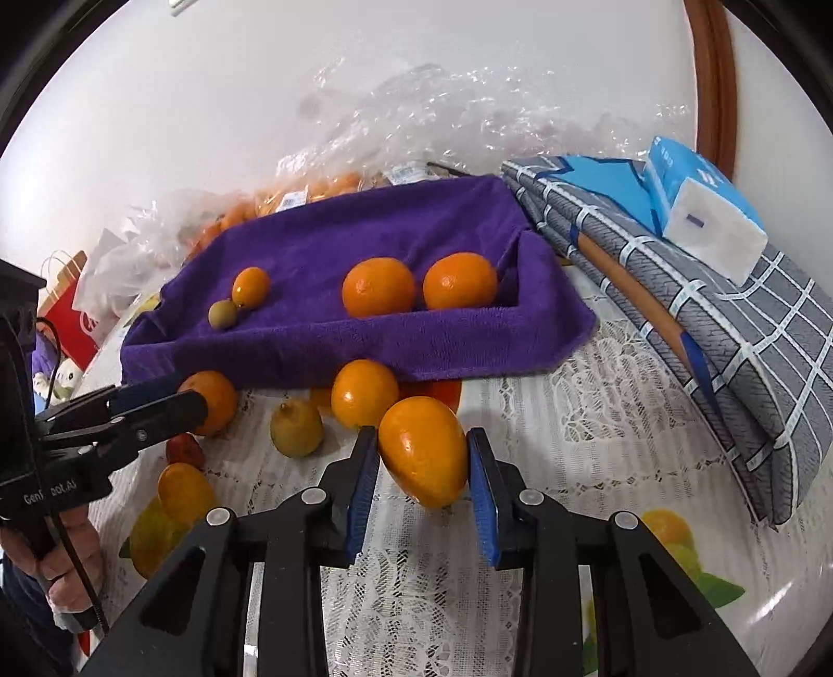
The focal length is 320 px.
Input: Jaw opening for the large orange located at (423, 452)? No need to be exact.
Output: about 29mm
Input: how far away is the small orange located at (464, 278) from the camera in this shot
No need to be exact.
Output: about 156mm
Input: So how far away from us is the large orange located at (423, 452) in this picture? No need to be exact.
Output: about 99mm
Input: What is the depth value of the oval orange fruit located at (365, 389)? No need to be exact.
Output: about 136mm
